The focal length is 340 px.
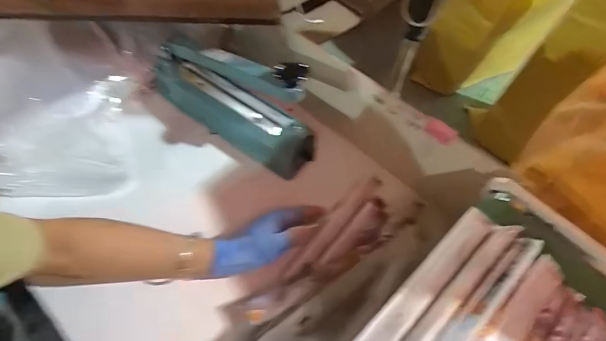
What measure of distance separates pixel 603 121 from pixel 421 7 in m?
0.334

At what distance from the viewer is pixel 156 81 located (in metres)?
0.627

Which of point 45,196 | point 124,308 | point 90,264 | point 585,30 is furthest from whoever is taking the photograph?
point 585,30

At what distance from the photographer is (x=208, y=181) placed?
582 millimetres

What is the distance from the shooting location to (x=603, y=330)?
13.05 inches

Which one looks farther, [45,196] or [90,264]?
[45,196]

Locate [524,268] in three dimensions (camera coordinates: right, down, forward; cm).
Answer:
(21.9, 9.7, 34.0)

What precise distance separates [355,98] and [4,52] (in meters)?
0.613

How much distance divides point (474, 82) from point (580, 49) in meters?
0.513

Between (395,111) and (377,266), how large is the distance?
0.755ft

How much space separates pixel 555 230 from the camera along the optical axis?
40.2 cm

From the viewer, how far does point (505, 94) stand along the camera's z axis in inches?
43.47

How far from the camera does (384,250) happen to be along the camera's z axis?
47.2cm

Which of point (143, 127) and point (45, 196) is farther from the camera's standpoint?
point (143, 127)

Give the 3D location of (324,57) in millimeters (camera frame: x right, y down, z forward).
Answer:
(35, -183, 553)

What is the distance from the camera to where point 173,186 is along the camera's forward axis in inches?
22.53

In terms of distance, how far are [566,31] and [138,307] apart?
1136 mm

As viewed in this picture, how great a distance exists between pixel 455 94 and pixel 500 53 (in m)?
0.228

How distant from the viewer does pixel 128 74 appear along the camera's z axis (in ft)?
2.002

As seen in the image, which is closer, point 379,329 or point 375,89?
point 379,329

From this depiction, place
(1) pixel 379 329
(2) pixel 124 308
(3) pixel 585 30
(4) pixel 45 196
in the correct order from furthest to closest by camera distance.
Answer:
(3) pixel 585 30
(4) pixel 45 196
(2) pixel 124 308
(1) pixel 379 329

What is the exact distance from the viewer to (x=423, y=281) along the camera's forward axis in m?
0.340

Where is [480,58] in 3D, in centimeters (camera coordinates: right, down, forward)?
(67.9, -42.9, 131.3)
